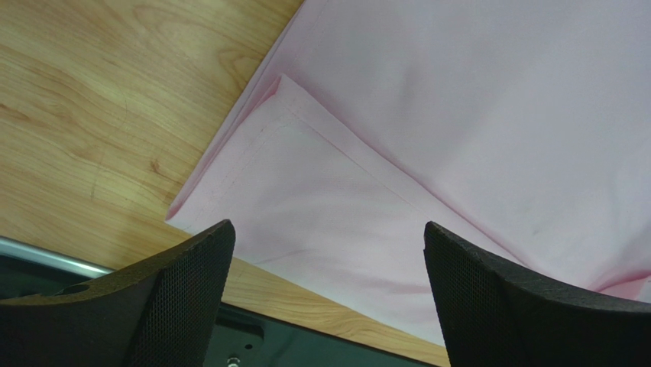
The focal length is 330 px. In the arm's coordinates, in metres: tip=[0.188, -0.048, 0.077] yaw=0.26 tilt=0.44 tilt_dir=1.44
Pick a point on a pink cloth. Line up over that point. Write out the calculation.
Pink cloth: pixel (451, 112)
Spot straight below the gripper: (308, 161)
Error right in the picture: about 0.094 m
Error up in the picture: about 0.030 m
Picture right, in the arm's axes = (cos(yaw), sin(yaw)) = (cos(0.26), sin(0.26)) = (0.966, 0.257)
Picture up, in the arm's axes = (-sin(yaw), cos(yaw)) = (-0.257, 0.966)
Move = error right * picture right + error up * picture up = 0.094 * (0.966, 0.257) + 0.030 * (-0.257, 0.966) = (0.083, 0.053) m
New position = tip + move = (0.188, -0.048) + (0.083, 0.053) = (0.271, 0.005) m
Distance to move = sqrt(0.083^2 + 0.053^2) = 0.098 m
Lined up already (within 0.02 m)? 0.098 >= 0.02, so no
